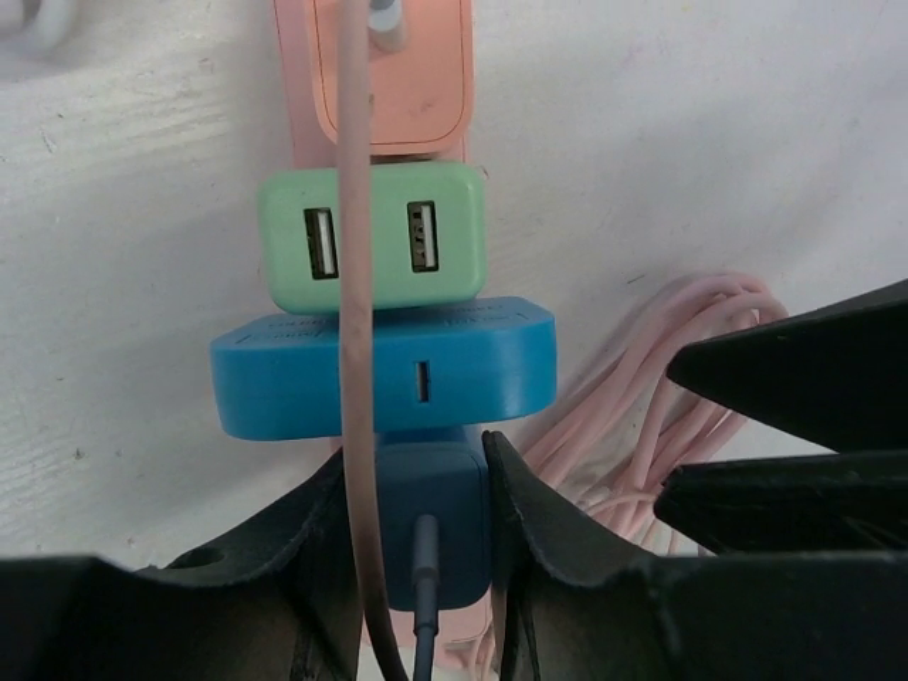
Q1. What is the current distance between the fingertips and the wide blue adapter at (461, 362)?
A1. 1.9in

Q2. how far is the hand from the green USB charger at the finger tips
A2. 2.6in

